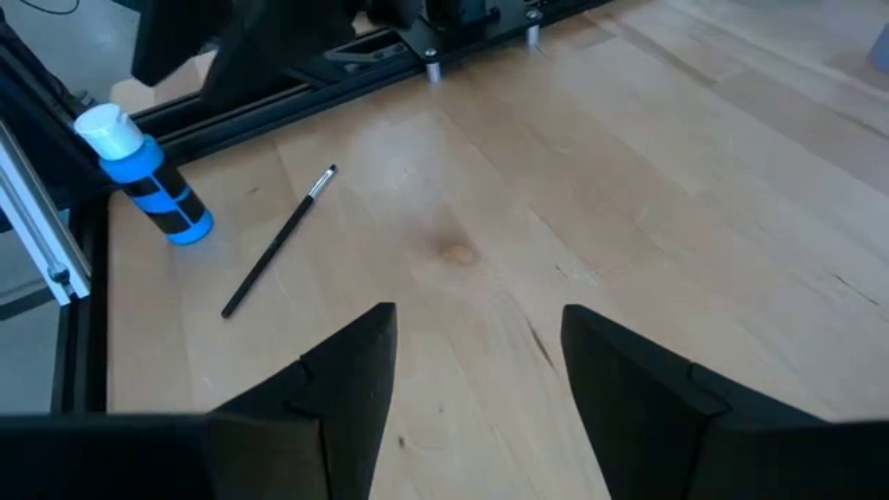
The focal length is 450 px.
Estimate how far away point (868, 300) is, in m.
0.239
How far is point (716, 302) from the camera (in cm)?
24.9
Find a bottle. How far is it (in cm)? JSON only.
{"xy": [156, 186], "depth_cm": 28.4}
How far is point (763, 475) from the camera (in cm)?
4.9
